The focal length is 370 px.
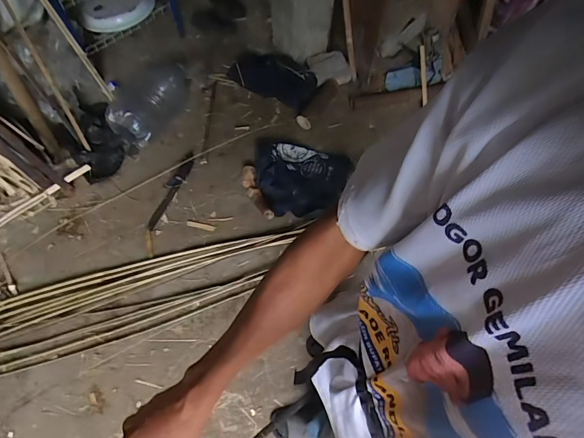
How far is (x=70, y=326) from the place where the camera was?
1.379 meters

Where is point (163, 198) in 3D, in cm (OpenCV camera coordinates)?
(-56.6, -9.1, 162.2)

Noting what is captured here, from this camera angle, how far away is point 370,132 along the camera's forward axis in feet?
5.841

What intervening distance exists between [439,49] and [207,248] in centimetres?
148.5

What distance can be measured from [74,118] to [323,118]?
1.140 meters

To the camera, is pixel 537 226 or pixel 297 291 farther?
pixel 297 291

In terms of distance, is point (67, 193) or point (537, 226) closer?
point (537, 226)

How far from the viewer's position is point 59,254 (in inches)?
59.35

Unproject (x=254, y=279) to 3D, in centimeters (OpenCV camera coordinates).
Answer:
(-15.0, 24.1, 146.9)

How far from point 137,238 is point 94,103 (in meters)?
0.821

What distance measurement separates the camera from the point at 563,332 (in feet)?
0.595

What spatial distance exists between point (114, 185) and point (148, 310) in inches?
24.44

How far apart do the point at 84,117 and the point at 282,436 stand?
5.219ft

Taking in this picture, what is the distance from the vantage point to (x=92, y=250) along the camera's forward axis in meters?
1.536

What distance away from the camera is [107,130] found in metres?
1.726

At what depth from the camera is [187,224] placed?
5.220ft

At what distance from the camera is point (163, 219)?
1.601 meters

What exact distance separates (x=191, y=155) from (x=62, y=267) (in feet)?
2.298

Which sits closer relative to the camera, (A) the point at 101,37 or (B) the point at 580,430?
(B) the point at 580,430

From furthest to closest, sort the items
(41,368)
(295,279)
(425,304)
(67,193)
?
(67,193)
(41,368)
(295,279)
(425,304)

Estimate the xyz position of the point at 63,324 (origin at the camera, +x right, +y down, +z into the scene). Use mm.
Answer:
(-851, 392, 1378)

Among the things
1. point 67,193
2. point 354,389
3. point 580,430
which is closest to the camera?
point 580,430

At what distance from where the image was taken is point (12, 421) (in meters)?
1.258
